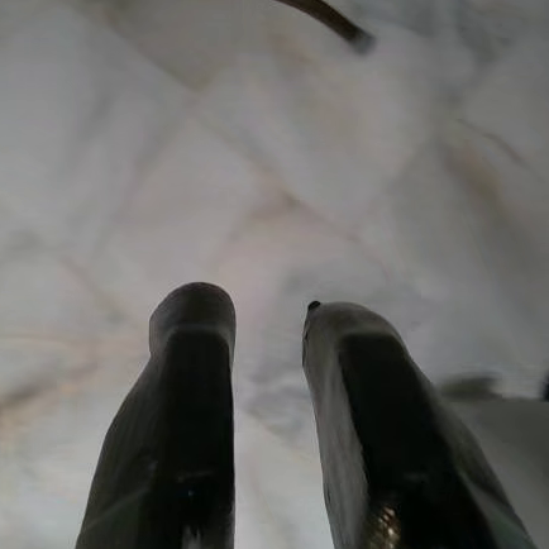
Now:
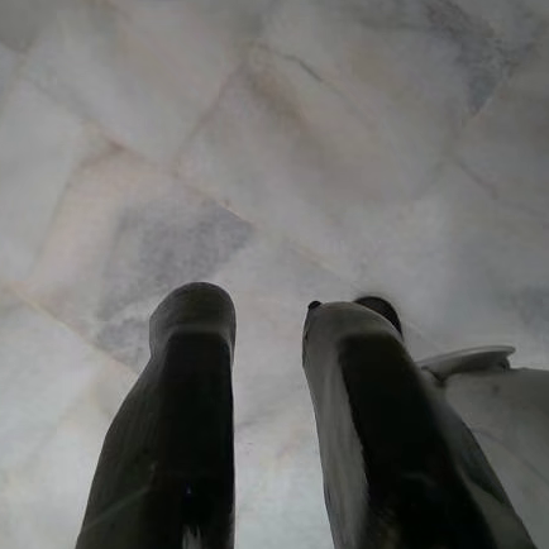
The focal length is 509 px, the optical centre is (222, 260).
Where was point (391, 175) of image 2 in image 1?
out of view
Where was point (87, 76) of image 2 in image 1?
[266, 125]
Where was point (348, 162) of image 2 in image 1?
[543, 250]
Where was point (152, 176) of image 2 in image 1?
[328, 237]
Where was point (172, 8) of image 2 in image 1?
[366, 69]
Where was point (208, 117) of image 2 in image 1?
[395, 184]
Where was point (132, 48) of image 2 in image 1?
[318, 103]
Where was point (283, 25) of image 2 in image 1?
[484, 103]
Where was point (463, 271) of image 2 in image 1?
out of view
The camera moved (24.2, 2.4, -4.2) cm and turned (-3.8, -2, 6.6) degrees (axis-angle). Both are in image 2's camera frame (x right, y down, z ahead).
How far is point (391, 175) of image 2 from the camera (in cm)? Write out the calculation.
In image 1: out of view, so can't triangulate
Depth ≈ 61.4 cm
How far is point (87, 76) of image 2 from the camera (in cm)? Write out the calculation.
In image 1: (266, 125)
Lens distortion: small
Without the rotation = (266, 125) rotated by (3.8, 2, -6.6) degrees = (267, 82)
Parallax in x = 267 − 87 = 180 px
Pixels from centre = 267 − 222 = 45 px
Depth = (focal length × move right − pixels from centre × move ahead) / parallax = (509 × 24.2 − 45 × (-4.2)) / 180 = (12317.8 − (-189)) / 180 = 12506.8 / 180 = 69.5 cm
